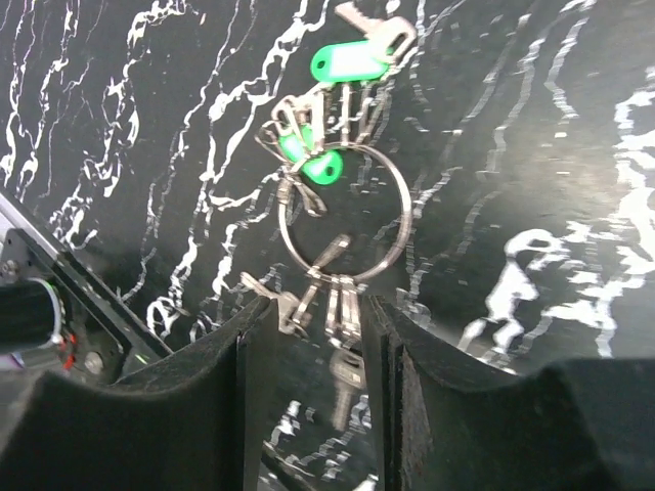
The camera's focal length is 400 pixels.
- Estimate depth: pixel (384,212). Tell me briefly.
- Measured from the camera, pixel (384,212) is 0.230 metres away.
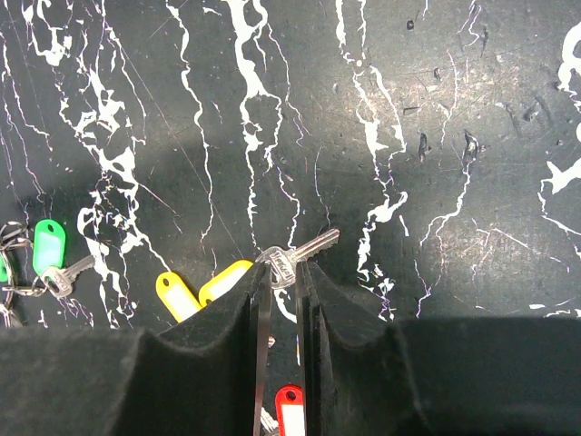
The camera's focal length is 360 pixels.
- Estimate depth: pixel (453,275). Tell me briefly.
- Measured from the camera, pixel (453,275) is 0.181 metres away.
